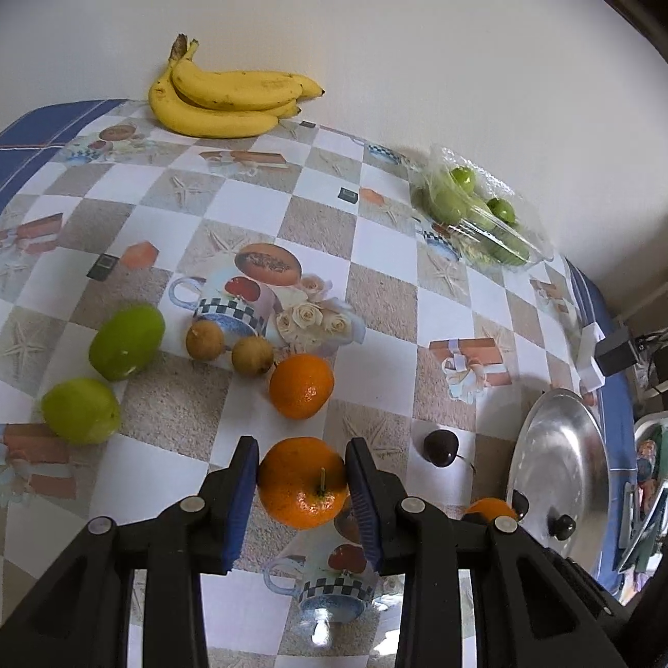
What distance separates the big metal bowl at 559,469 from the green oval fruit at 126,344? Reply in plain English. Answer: The distance from the big metal bowl at 559,469 to the green oval fruit at 126,344 is 41.0 cm.
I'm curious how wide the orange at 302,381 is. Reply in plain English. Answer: The breadth of the orange at 302,381 is about 4.0 cm.
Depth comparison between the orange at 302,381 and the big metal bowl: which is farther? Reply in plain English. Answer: Given the orange at 302,381 and the big metal bowl, the farther one from the lens is the big metal bowl.
